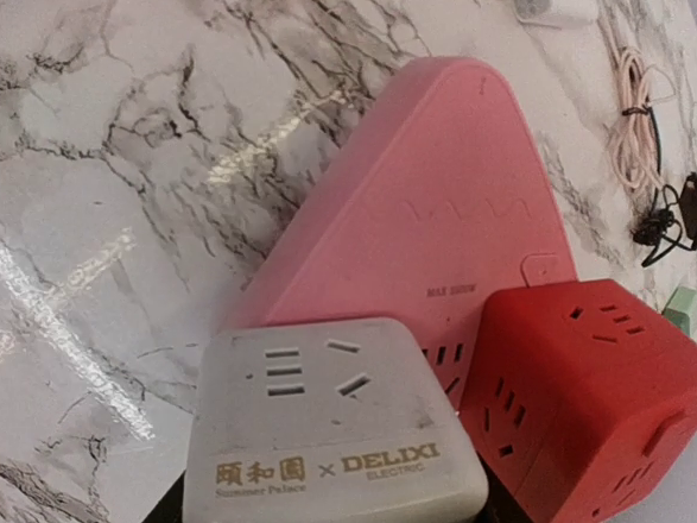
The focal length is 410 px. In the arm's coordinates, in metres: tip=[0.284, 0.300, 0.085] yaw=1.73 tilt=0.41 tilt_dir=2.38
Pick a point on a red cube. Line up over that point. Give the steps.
Red cube: at (591, 399)
Spot straight below the gripper: (261, 371)
Offset right in the image ≈ 0.052 m
Offset up in the image ≈ 0.028 m (measured in the arm's xy plane; from this camera angle, the point appears below the landing spot)
Image right, in the arm's axes = (cos(yaw), sin(yaw)) = (cos(1.73), sin(1.73)) = (-0.159, 0.987)
Image up, in the arm's axes = (-sin(yaw), cos(yaw)) = (-0.987, -0.159)
Move = offset right · image right + offset up · image up = 0.052 · (-0.159, 0.987) + 0.028 · (-0.987, -0.159) = (-0.036, 0.047) m
New position = tip + move = (0.284, 0.300) + (-0.036, 0.047) = (0.248, 0.347) m
Length of the move = √((-0.036)² + 0.047²) = 0.059 m
Lined up before moving (within 0.02 m)? 0.059 ≥ 0.02, so no
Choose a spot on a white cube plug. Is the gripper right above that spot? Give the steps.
White cube plug: at (329, 435)
Spot straight below the gripper: (261, 371)
Offset right in the image ≈ -0.006 m (measured in the arm's xy plane; from this camera angle, the point appears right of the landing spot)
Offset up in the image ≈ 0.028 m (measured in the arm's xy plane; from this camera angle, the point appears below the landing spot)
Image right, in the arm's axes = (cos(yaw), sin(yaw)) = (cos(1.73), sin(1.73)) = (-0.159, 0.987)
Image up, in the arm's axes = (-sin(yaw), cos(yaw)) = (-0.987, -0.159)
Move = offset right · image right + offset up · image up = -0.006 · (-0.159, 0.987) + 0.028 · (-0.987, -0.159) = (-0.027, -0.010) m
New position = tip + move = (0.284, 0.300) + (-0.027, -0.010) = (0.257, 0.290) m
Length of the move = √((-0.027)² + (-0.010)²) = 0.029 m
Lined up (within 0.02 m)? 0.029 ≥ 0.02, so no
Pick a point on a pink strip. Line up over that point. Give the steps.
Pink strip: at (448, 197)
Spot straight below the gripper: (261, 371)
Offset right in the image ≈ 0.037 m
Offset up in the image ≈ 0.069 m
Image right, in the arm's axes = (cos(yaw), sin(yaw)) = (cos(1.73), sin(1.73)) = (-0.159, 0.987)
Image up, in the arm's axes = (-sin(yaw), cos(yaw)) = (-0.987, -0.159)
Move = offset right · image right + offset up · image up = 0.037 · (-0.159, 0.987) + 0.069 · (-0.987, -0.159) = (-0.074, 0.026) m
New position = tip + move = (0.284, 0.300) + (-0.074, 0.026) = (0.210, 0.326) m
Length of the move = √((-0.074)² + 0.026²) = 0.078 m
Lined up before moving (within 0.02 m)? 0.078 ≥ 0.02, so no
